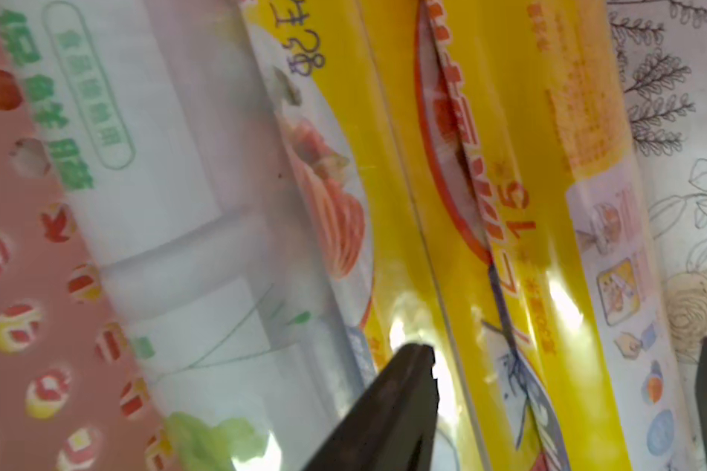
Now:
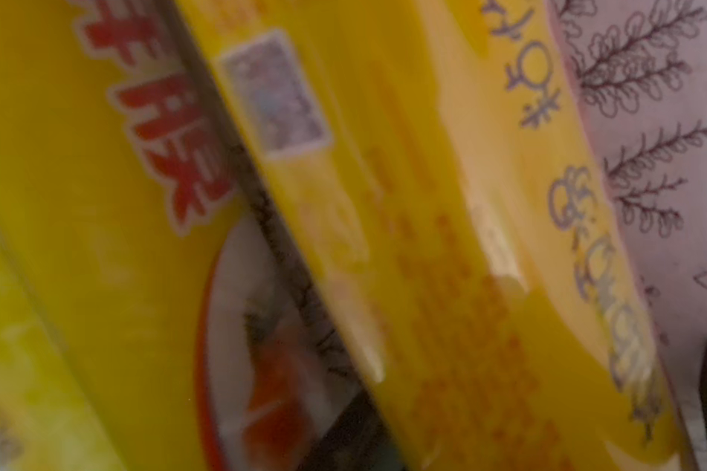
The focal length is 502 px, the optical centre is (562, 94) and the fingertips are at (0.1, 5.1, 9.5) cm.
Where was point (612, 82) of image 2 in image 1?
out of view
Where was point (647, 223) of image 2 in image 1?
[686, 18]
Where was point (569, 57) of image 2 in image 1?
out of view
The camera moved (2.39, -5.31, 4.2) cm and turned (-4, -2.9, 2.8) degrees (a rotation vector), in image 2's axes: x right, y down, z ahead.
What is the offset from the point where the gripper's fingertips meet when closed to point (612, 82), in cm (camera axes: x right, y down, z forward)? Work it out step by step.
Match in image 1: out of view, so can't triangulate
Depth ≈ 8.6 cm
Right of the camera = (x - centre x) * depth / focal length = (612 - 562) * 8.6 / 502 = 0.9 cm
Down from the camera = (y - centre y) * depth / focal length = (82 - 94) * 8.6 / 502 = -0.2 cm
From the fingertips = (right, down, depth) - fingertips = (0.9, -0.2, 8.6) - (0.1, 5.1, 9.5) = (0.8, -5.3, -0.9) cm
Would the fingertips close on that exact spot? no
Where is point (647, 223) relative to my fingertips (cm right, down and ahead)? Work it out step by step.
Match in image 1: (686, 18)
Lens distortion: small
Corrected for the turn = (686, 18) rotated by (4, 2.9, -2.8) degrees = (710, -26)
Disparity in y = -26 - 223 = -249 px
Pixels from centre = -26 - 94 = -120 px
Depth = (focal length * move down - pixels from centre * move ahead) / disparity = (502 * (-5.31) - (-120) * 4.2) / (-249) = (-2665.62 - (-504)) / (-249) = -2161.62 / (-249) = 8.7 cm
Right of the camera = (x - centre x) * depth / focal length = (647 - 562) * 8.7 / 502 = 1.5 cm
Down from the camera = (y - centre y) * depth / focal length = (223 - 94) * 8.7 / 502 = 2.2 cm
From the fingertips = (right, down, depth) - fingertips = (1.5, 2.2, 8.7) - (0.1, 5.1, 9.5) = (1.4, -2.9, -0.8) cm
Would the fingertips close on that exact spot? no
